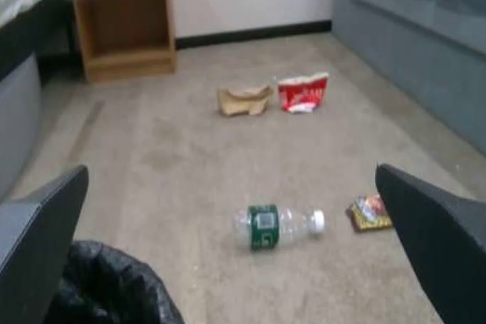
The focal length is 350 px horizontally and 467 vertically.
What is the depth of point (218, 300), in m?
0.605
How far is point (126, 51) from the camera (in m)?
1.648
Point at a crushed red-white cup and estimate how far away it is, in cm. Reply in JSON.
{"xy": [302, 93], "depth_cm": 114.1}
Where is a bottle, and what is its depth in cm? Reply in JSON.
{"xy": [264, 228], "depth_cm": 66.1}
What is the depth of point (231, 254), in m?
0.687
